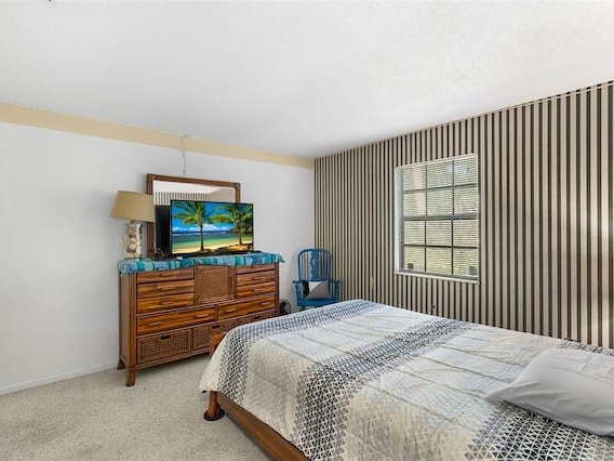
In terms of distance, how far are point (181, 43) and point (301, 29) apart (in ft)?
2.44

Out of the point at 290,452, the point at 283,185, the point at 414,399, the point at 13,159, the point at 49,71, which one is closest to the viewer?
the point at 414,399

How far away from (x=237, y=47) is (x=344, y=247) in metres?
3.28

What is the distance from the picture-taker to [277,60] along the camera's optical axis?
2206 millimetres

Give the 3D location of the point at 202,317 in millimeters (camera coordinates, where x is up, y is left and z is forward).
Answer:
(-929, 1118, 3492)

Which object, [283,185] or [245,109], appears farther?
[283,185]

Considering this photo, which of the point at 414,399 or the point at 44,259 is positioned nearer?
the point at 414,399

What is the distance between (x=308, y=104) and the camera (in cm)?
300

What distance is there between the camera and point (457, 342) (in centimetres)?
220

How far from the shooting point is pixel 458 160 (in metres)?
3.68

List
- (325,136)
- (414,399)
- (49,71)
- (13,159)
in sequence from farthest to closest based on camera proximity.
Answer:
(325,136), (13,159), (49,71), (414,399)

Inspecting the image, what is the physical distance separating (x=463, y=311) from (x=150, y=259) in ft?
11.1

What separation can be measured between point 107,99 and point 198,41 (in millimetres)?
1353

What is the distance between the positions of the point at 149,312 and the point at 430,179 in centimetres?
340

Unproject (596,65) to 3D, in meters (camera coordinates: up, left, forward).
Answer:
(1.16, -2.03, 2.37)

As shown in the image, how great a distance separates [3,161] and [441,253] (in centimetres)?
445

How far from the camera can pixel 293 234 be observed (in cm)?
503

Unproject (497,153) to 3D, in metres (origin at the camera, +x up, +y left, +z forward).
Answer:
(0.77, -1.88, 3.31)

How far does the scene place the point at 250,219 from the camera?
4344 mm

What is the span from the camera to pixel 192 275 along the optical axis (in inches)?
135

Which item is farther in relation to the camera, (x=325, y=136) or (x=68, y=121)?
(x=325, y=136)

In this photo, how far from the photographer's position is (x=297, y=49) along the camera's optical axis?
2.08 meters

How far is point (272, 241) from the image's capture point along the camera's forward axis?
15.6ft
